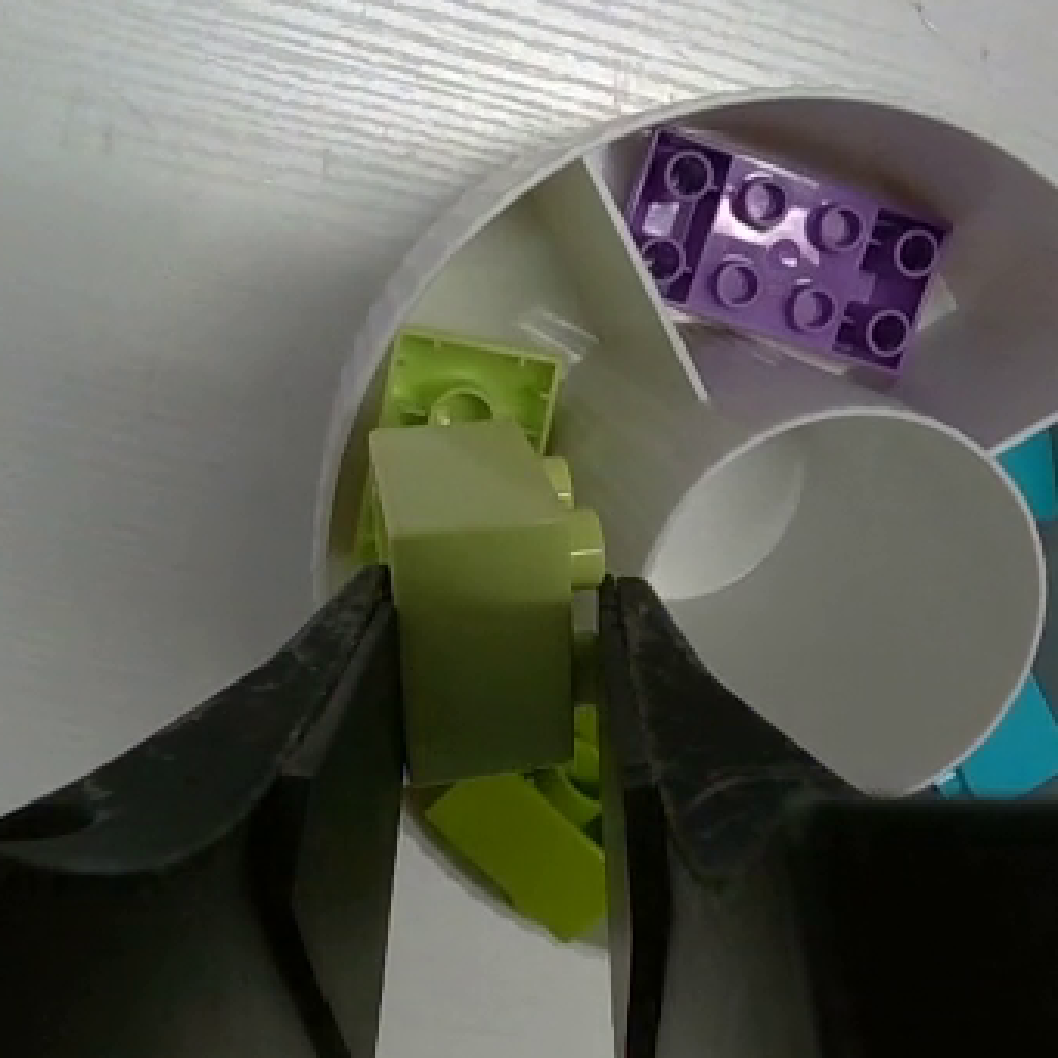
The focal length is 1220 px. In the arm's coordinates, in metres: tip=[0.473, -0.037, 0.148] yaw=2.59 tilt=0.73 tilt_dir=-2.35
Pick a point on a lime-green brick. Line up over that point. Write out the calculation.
Lime-green brick: pixel (476, 541)
Spot straight below the gripper: (507, 601)
Offset right in the picture ≈ -0.005 m
Offset up in the picture ≈ 0.011 m
Picture right, in the arm's axes = (cos(yaw), sin(yaw)) = (cos(2.59), sin(2.59)) = (-0.852, 0.524)
Picture up, in the arm's axes = (-sin(yaw), cos(yaw)) = (-0.524, -0.852)
Move = offset right × picture right + offset up × picture up = -0.005 × (-0.852, 0.524) + 0.011 × (-0.524, -0.852) = (-0.002, -0.012) m
New position = tip + move = (0.473, -0.037) + (-0.002, -0.012) = (0.471, -0.049) m
Distance to move = √((-0.002)² + (-0.012)²) = 0.012 m
Lined up already (within 0.02 m)? 0.012 < 0.02, so yes
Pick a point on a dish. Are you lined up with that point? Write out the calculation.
Dish: pixel (823, 103)
Spot straight below the gripper: (507, 601)
Offset right in the picture ≈ 0.055 m
Offset up in the picture ≈ 0.064 m
Picture right, in the arm's axes = (cos(yaw), sin(yaw)) = (cos(2.59), sin(2.59)) = (-0.852, 0.524)
Picture up, in the arm's axes = (-sin(yaw), cos(yaw)) = (-0.524, -0.852)
Move = offset right × picture right + offset up × picture up = 0.055 × (-0.852, 0.524) + 0.064 × (-0.524, -0.852) = (-0.080, -0.026) m
New position = tip + move = (0.473, -0.037) + (-0.080, -0.026) = (0.393, -0.063) m
Distance to move = √((-0.080)² + (-0.026)²) = 0.084 m
Lined up (within 0.02 m)? 0.084 ≥ 0.02, so no
